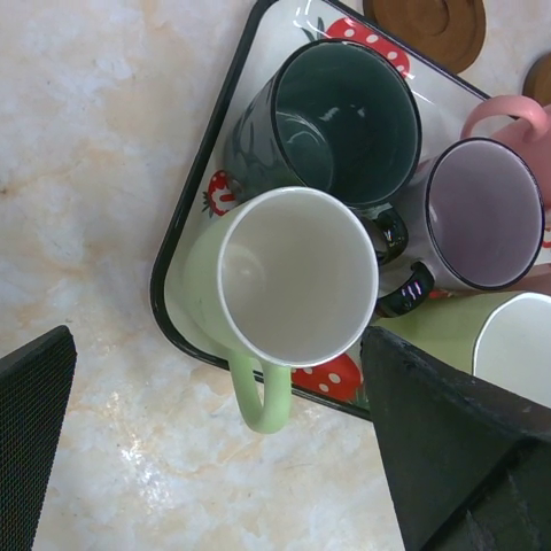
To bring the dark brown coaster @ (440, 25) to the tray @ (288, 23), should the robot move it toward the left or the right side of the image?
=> left
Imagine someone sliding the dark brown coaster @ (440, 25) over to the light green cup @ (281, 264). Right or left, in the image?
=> left
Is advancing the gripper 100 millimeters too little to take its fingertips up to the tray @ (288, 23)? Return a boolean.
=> True
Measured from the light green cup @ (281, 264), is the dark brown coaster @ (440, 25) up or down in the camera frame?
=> up
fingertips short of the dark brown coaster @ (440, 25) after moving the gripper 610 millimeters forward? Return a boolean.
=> False
